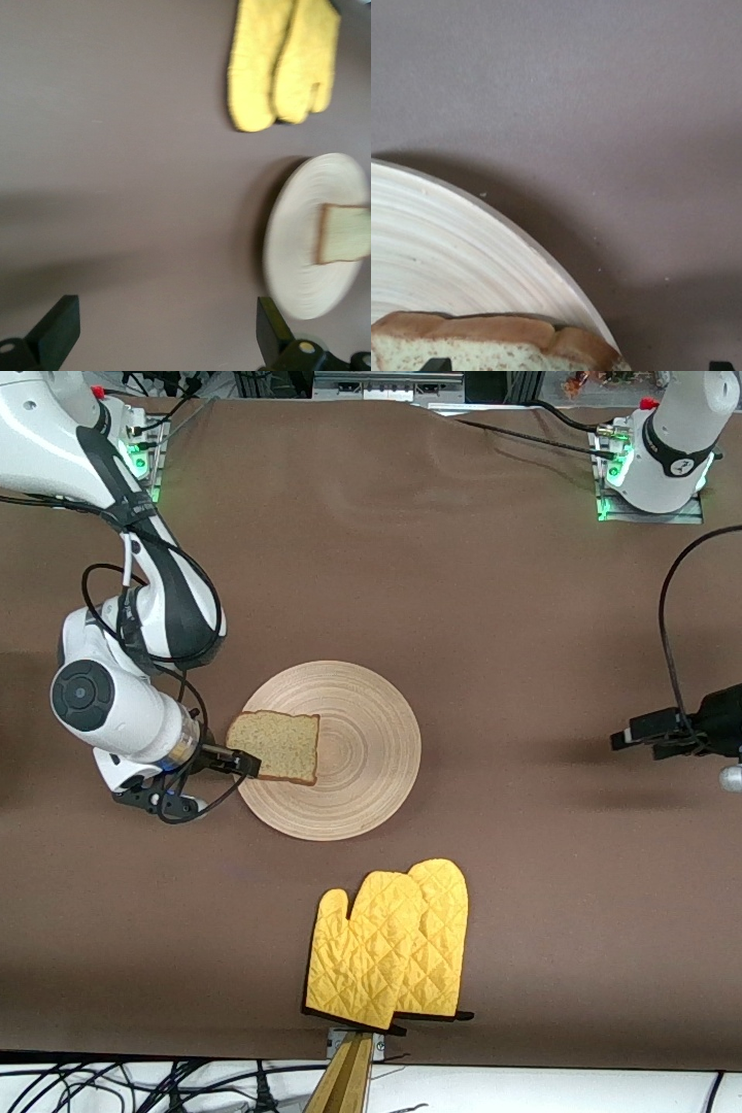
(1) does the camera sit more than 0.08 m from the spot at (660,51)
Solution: yep
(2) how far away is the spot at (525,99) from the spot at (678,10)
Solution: 0.081 m
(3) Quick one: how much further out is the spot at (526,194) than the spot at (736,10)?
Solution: 0.043 m
